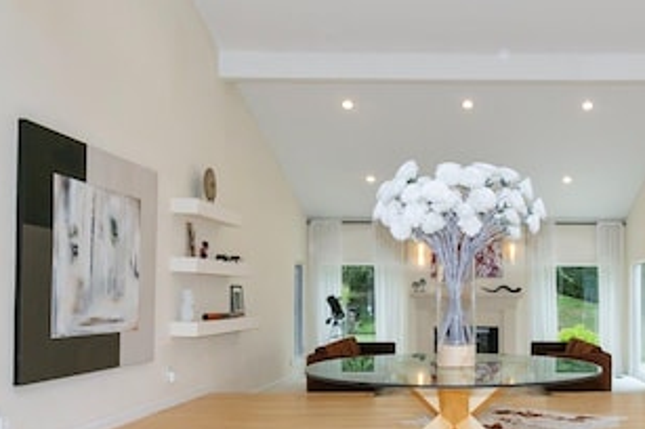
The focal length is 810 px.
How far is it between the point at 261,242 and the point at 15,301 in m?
5.52

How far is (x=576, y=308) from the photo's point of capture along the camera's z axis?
1264cm

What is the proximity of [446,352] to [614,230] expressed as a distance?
30.3ft

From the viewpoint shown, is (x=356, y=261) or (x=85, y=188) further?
(x=356, y=261)

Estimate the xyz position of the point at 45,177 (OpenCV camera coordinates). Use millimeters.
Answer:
(-1642, -224, 5249)

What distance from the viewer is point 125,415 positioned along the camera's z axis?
20.9 feet

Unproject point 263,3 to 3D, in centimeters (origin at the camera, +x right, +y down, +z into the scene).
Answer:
(-55, -206, 807)

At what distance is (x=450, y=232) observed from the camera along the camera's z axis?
13.0 ft

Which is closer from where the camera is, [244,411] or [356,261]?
[244,411]

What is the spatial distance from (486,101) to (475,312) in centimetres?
430

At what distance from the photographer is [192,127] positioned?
8.04m

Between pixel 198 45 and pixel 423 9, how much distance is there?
2245 mm

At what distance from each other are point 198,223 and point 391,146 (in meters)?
3.22

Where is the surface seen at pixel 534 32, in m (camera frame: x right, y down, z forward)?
(2.15, -1.85, 7.97)

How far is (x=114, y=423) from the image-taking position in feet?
20.3

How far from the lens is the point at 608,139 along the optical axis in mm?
9714

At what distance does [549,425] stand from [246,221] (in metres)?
4.98

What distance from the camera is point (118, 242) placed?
243 inches

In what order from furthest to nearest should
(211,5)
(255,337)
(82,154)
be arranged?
(255,337), (211,5), (82,154)

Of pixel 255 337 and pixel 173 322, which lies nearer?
pixel 173 322

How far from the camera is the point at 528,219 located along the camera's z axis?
4036mm

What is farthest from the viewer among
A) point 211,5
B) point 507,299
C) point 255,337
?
point 507,299

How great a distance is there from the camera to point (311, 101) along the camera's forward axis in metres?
9.54
